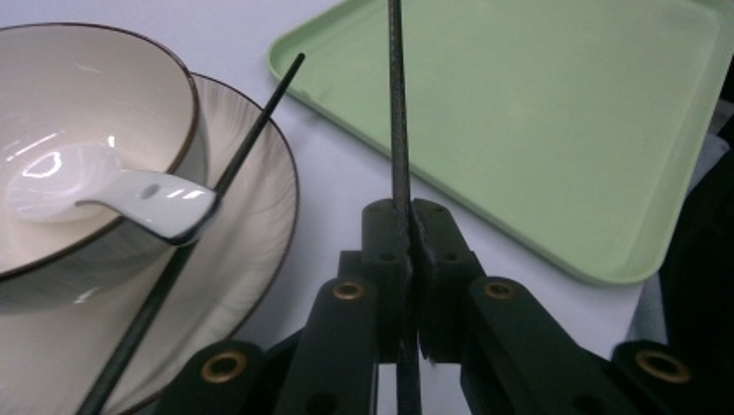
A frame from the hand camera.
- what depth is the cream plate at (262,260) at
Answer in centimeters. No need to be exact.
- Approximately 17 cm.
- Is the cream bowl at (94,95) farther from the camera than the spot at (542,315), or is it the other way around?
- The cream bowl at (94,95).
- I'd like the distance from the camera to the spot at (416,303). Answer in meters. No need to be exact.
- Approximately 0.08 m.
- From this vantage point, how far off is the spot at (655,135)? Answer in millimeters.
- Approximately 257 mm.
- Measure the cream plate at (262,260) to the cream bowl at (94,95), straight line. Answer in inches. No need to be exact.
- Approximately 4 in.
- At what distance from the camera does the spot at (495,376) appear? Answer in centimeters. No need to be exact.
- Approximately 6 cm.
